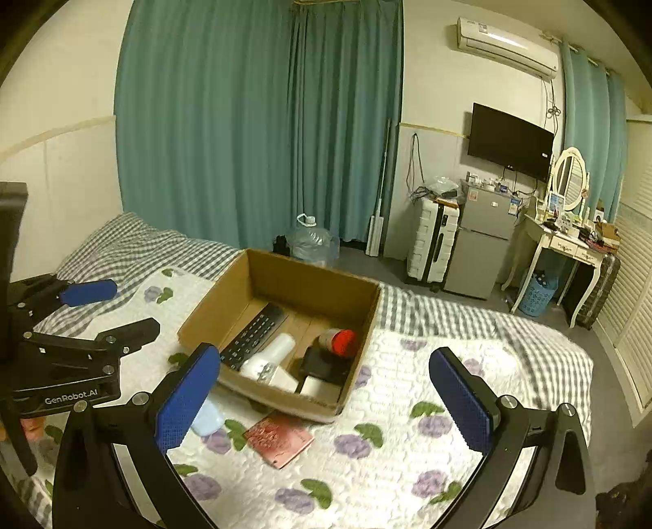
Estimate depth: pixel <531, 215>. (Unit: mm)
1384 millimeters.
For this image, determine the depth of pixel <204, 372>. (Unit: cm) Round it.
9 centimeters.
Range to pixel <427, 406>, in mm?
302 millimeters.
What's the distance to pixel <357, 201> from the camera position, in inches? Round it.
83 inches.
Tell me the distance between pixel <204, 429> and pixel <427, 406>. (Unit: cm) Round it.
31 centimeters.
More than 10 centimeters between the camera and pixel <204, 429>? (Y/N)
Y.
